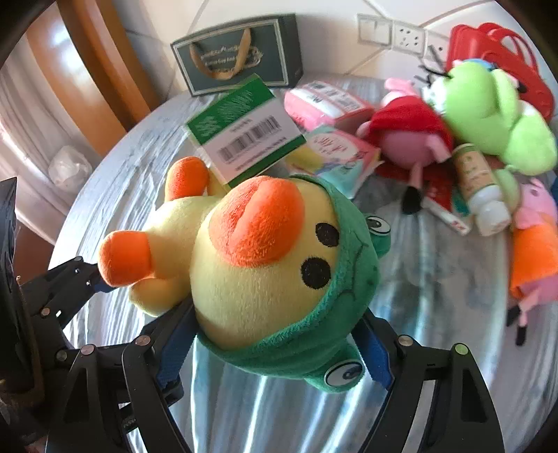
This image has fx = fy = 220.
Seen from the camera, the spot at (194, 293) lies at a depth of 10 centimeters.
From the lens, the spot at (359, 253) is about 9 centimeters away.
Measured from the camera, the spot at (273, 366) is 8 centimeters away.
A string stretched from the spot at (194, 293) to the spot at (359, 253) would measure 8 centimeters.
Measured in 3D, the distance from the spot at (369, 389) to the spot at (168, 144) is 47 centimeters.
